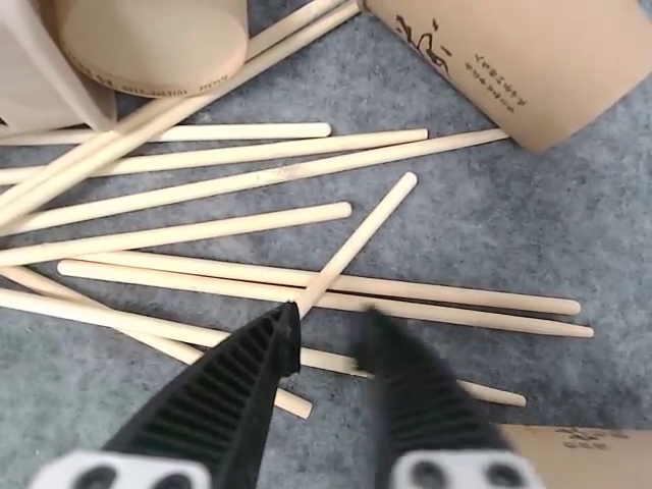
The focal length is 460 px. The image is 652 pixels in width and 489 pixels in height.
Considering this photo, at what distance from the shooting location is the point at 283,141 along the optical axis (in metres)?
0.180

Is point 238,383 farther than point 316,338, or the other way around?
point 316,338

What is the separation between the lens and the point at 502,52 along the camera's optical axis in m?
0.149

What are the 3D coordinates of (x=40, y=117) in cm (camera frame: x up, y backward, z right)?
(3.8, -14.7, -8.9)

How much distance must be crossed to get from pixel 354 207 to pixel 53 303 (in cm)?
10.8

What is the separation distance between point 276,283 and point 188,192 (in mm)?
46

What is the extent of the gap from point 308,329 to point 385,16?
118 mm

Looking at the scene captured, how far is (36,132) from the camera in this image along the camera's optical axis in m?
0.165

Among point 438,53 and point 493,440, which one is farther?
point 438,53

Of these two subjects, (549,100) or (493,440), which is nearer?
(493,440)

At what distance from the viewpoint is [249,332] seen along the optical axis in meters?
0.113

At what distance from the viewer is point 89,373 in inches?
6.16

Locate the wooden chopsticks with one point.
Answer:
(174,232)

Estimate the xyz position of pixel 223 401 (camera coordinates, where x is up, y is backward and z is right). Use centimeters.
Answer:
(-3.2, -9.2, -1.9)

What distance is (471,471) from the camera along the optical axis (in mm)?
74

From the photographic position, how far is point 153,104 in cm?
16.8

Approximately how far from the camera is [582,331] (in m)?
0.172
